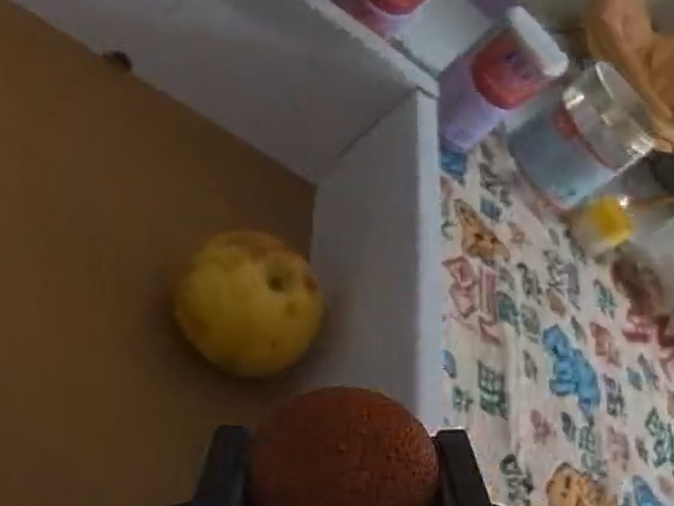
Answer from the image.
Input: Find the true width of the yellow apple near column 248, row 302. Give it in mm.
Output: Looks like 63 mm.
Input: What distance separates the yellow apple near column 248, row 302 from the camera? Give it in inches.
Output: It's 12.1 in away.
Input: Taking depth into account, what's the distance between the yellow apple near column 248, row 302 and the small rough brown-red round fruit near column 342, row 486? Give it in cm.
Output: They're about 20.8 cm apart.
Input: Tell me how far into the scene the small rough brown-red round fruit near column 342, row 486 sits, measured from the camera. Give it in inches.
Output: Roughly 4.1 in.
